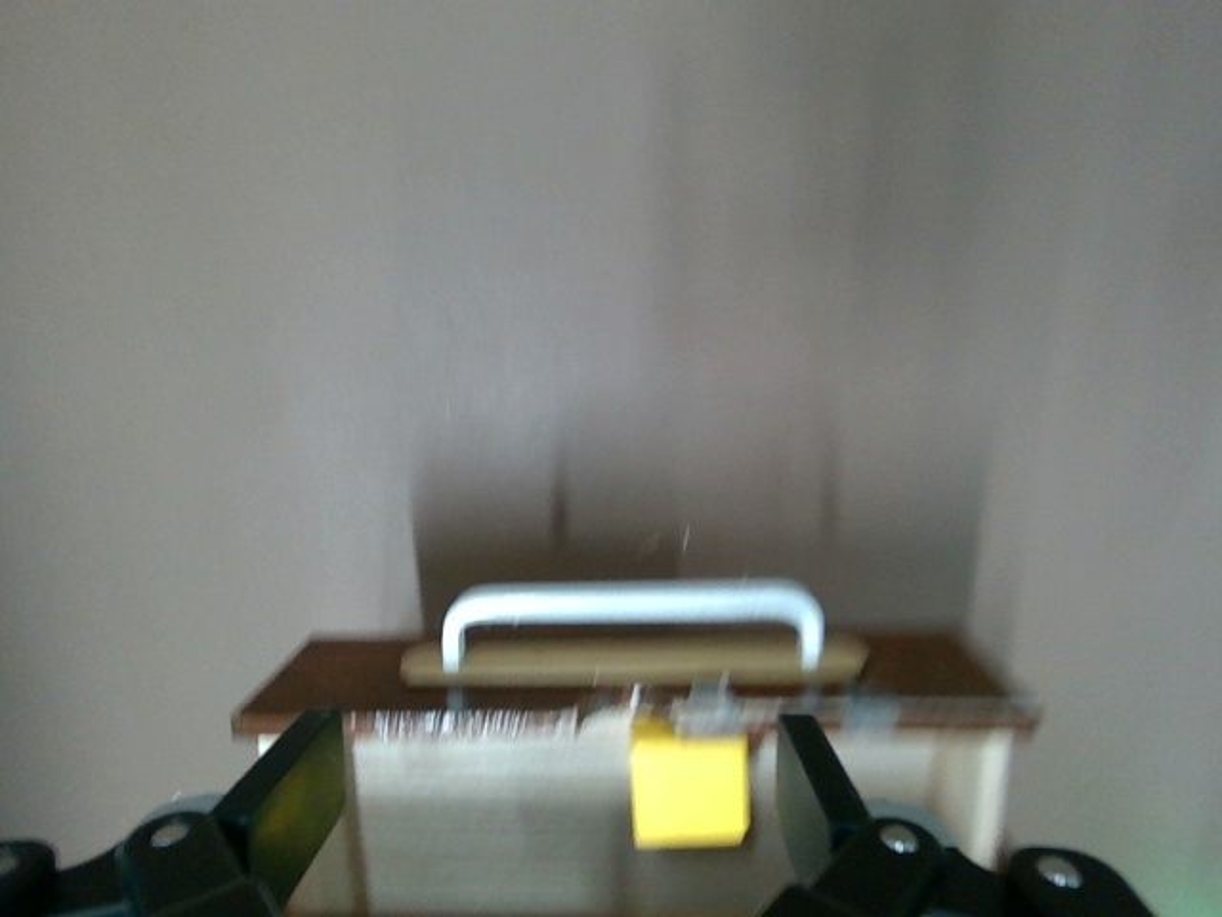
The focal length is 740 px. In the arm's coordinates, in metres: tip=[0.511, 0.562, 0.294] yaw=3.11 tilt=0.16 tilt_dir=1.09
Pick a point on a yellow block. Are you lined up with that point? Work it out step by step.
Yellow block: at (690, 782)
Where the gripper would land: (626, 433)
Error right in the image ≈ 0.036 m
Error up in the image ≈ -0.139 m
Image right, in the arm's axes = (cos(yaw), sin(yaw)) = (cos(3.11), sin(3.11)) = (-1.000, 0.032)
Image up, in the arm's axes = (-sin(yaw), cos(yaw)) = (-0.032, -1.000)
Move = error right · image right + error up · image up = 0.036 · (-1.000, 0.032) + (-0.139) · (-0.032, -1.000) = (-0.032, 0.140) m
Target = tip + move = (0.511, 0.562) + (-0.032, 0.140) = (0.479, 0.702) m
Length of the move = √((-0.032)² + 0.140²) = 0.144 m
Lined up (within 0.02 m)? 0.144 ≥ 0.02, so no
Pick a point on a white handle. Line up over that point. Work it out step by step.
White handle: at (669, 600)
Where the gripper would land: (626, 433)
Error right in the image ≈ 0.025 m
Error up in the image ≈ -0.033 m
Image right, in the arm's axes = (cos(yaw), sin(yaw)) = (cos(3.11), sin(3.11)) = (-1.000, 0.032)
Image up, in the arm's axes = (-sin(yaw), cos(yaw)) = (-0.032, -1.000)
Move = error right · image right + error up · image up = 0.025 · (-1.000, 0.032) + (-0.033) · (-0.032, -1.000) = (-0.024, 0.034) m
Target = tip + move = (0.511, 0.562) + (-0.024, 0.034) = (0.487, 0.596) m
Length of the move = √((-0.024)² + 0.034²) = 0.042 m
Lined up to begin with (within 0.02 m)? 0.042 ≥ 0.02, so no
